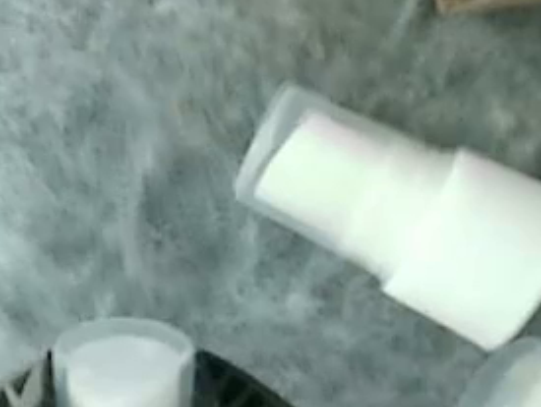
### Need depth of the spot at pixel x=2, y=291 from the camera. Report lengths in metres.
0.149 metres or so.

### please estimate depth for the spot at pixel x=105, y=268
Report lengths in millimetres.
Looks like 149 millimetres.

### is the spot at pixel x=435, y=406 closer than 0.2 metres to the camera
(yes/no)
yes

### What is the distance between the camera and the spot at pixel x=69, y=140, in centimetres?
Its depth is about 14.8 centimetres.

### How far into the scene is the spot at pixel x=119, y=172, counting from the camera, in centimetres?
That's 14.9 centimetres.

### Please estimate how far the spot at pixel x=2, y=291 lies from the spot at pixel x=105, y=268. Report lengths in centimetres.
That's roughly 1.9 centimetres.

